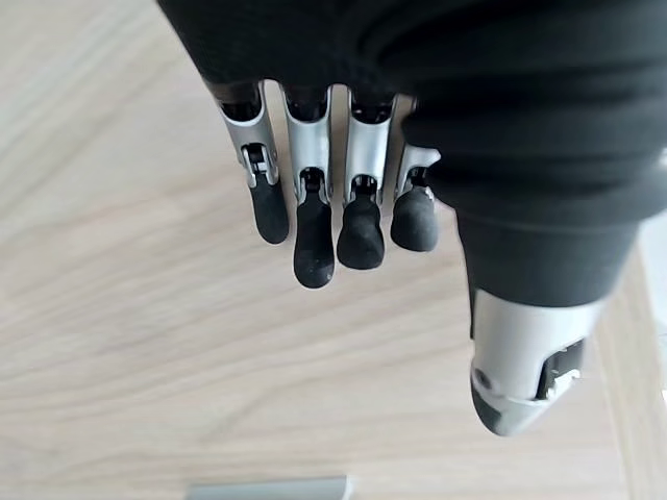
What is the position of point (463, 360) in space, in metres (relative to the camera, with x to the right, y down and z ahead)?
(0.052, 0.039, 0.141)

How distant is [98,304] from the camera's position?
7.36 inches

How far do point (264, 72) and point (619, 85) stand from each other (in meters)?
0.06

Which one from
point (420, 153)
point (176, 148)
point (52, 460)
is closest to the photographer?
point (420, 153)

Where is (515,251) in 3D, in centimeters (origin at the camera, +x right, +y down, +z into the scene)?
(3.1, -0.3, 5.8)

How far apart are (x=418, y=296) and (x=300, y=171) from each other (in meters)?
0.07

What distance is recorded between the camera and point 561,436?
0.461ft

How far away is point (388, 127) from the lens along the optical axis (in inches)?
4.45

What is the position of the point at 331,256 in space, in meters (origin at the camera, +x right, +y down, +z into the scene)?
(-0.004, -0.005, 0.127)

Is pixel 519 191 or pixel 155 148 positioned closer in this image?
pixel 519 191

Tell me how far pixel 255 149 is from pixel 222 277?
0.07 meters

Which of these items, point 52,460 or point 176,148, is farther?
point 52,460

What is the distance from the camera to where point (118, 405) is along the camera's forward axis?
0.681 feet

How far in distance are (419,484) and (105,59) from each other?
0.25 metres

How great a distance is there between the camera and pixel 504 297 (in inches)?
2.50

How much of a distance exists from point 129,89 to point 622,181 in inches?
6.95

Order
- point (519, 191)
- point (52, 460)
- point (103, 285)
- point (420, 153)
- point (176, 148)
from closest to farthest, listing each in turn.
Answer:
point (519, 191)
point (420, 153)
point (176, 148)
point (103, 285)
point (52, 460)

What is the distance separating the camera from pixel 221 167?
14.4cm

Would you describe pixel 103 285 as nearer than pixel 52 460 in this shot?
Yes

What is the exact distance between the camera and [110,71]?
0.14m

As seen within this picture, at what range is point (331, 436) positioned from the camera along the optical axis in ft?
0.57

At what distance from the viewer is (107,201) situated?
16.5 cm
